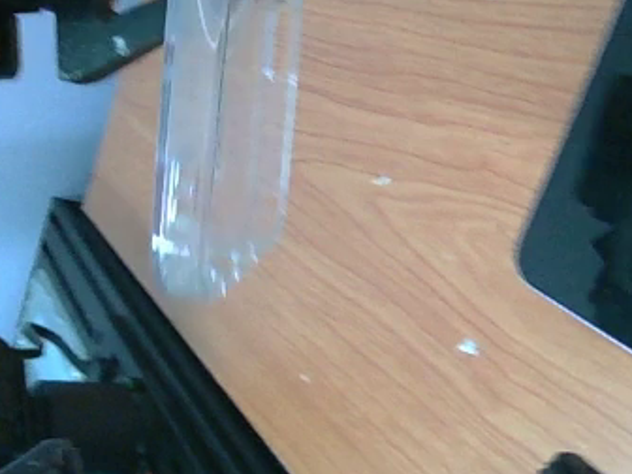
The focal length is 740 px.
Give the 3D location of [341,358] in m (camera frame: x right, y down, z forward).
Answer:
(0.010, 0.050, 0.307)

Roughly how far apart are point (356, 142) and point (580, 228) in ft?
0.412

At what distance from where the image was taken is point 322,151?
33.8 centimetres

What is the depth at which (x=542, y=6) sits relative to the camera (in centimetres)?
24.7

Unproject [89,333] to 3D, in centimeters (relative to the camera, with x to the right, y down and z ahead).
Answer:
(-16.5, 7.0, 53.4)

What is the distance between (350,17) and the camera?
1.100 feet

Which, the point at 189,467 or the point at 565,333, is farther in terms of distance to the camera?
the point at 189,467

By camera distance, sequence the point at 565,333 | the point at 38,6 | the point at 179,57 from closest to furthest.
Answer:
the point at 179,57 < the point at 38,6 < the point at 565,333

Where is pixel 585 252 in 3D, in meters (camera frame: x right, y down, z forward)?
(0.078, 0.005, 0.214)

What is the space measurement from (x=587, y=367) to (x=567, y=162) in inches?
2.40

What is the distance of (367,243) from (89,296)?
0.310 m

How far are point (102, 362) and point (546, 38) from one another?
347 millimetres

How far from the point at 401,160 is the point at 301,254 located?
0.240ft

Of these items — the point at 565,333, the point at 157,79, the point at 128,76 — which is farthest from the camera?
the point at 128,76

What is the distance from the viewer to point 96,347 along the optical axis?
0.515m

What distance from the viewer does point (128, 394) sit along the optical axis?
0.416 meters

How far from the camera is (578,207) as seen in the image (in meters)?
0.218

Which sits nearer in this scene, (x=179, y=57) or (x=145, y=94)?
(x=179, y=57)

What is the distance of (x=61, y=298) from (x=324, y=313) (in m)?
0.355

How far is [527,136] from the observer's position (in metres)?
0.245

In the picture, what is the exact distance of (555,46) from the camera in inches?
9.45

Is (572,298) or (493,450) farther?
(493,450)

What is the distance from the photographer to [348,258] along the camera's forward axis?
0.312m
